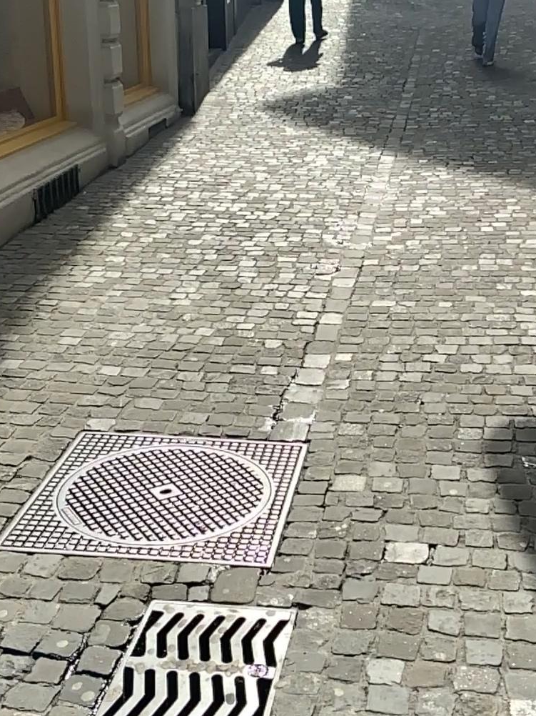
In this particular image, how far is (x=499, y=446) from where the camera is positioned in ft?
12.5

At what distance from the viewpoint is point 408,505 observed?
346 centimetres

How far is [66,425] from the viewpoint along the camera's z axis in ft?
13.2

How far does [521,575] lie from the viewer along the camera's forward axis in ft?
10.0

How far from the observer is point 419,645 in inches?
110

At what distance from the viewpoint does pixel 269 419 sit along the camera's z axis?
13.5ft

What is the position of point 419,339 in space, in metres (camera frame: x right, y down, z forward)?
(0.64, -0.08, 4.75)

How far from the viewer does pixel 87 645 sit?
9.25 ft

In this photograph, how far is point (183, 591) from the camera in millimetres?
3049

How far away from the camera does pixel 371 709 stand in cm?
257
